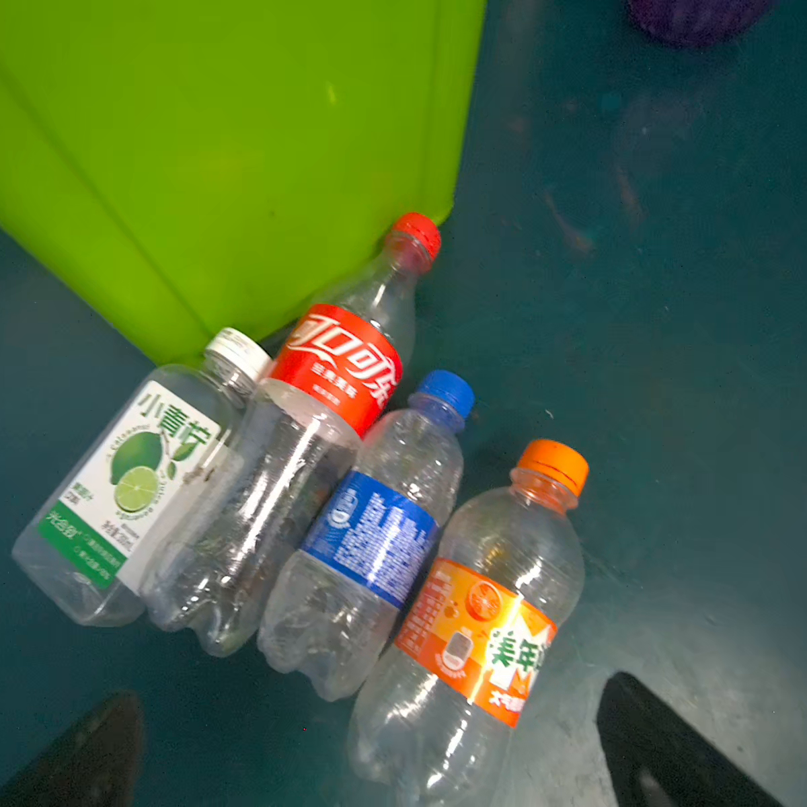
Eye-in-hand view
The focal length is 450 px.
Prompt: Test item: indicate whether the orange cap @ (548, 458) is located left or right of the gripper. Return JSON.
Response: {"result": "right"}

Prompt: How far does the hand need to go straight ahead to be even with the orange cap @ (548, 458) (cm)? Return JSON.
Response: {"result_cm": 11.8}

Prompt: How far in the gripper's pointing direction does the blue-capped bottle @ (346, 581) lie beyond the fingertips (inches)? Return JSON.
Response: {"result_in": 3.2}

